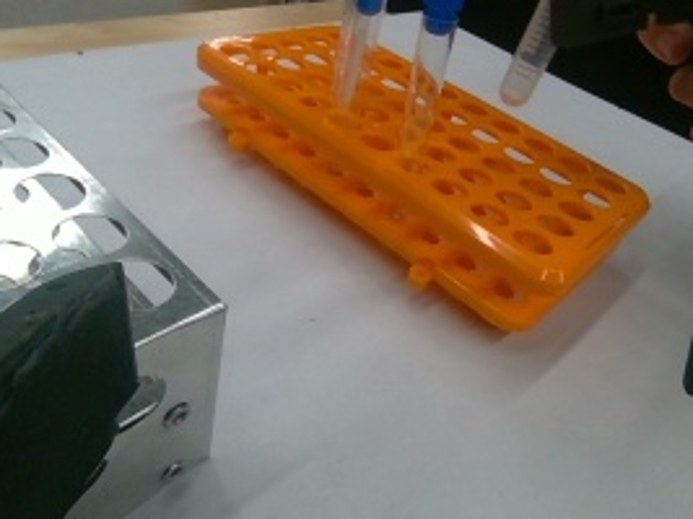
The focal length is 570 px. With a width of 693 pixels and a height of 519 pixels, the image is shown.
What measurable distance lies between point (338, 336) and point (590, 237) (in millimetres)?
121

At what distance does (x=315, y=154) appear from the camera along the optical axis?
31.3 centimetres

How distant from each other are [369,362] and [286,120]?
0.135 meters

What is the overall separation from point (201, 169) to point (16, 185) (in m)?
0.159

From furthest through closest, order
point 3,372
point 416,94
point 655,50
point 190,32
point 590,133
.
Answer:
point 190,32
point 590,133
point 655,50
point 416,94
point 3,372

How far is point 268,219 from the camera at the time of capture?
0.971ft

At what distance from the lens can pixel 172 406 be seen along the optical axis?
154 mm

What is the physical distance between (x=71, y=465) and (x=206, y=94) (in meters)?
0.303

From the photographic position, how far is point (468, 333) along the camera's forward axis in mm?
261

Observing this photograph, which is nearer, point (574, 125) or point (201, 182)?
point (201, 182)

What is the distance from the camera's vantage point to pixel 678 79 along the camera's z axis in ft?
0.925

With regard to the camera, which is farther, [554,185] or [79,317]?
[554,185]

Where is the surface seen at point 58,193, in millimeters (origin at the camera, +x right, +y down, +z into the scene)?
(-84, -19, 165)

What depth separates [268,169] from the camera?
33.1cm

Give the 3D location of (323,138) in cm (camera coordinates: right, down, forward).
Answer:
(-1.2, -6.0, 28.1)

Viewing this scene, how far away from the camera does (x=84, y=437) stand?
74 mm

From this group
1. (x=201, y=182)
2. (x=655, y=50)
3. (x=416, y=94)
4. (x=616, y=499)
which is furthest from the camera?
(x=201, y=182)

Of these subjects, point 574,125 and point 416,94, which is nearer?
point 416,94

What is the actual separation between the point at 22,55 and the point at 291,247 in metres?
0.294

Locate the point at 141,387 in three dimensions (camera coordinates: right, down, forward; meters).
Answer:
(-0.051, 0.032, 0.139)

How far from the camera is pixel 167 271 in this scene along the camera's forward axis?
0.150 m

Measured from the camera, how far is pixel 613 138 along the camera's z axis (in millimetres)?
474

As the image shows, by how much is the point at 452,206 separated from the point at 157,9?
1699mm
